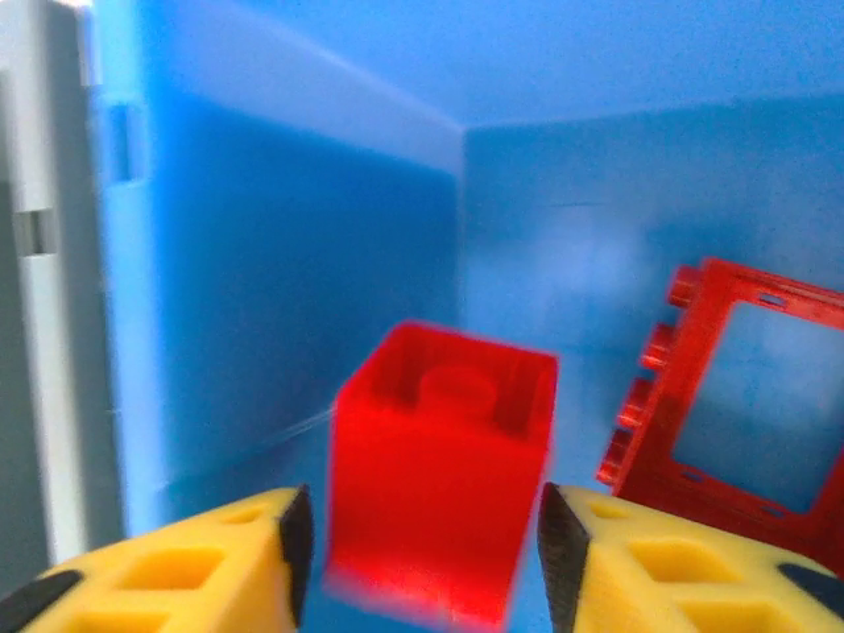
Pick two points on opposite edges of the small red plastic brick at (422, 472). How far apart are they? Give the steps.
Actual span ≈ 3.2 cm
Opposite edges: (333, 451), (533, 499)
Apparent span = √((533 − 333)² + (499 − 451)²) = 206 px
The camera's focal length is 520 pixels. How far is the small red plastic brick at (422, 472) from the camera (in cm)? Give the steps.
Distance from the camera = focal length × actual span / apparent span = 520 × 3.2 / 206 = 8.1 cm
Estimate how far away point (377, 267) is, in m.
0.13
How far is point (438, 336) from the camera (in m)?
0.10
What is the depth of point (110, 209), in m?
0.08
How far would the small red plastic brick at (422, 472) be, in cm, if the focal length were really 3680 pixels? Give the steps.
Distance from the camera = focal length × actual span / apparent span = 3680 × 3.2 / 206 = 57.2 cm
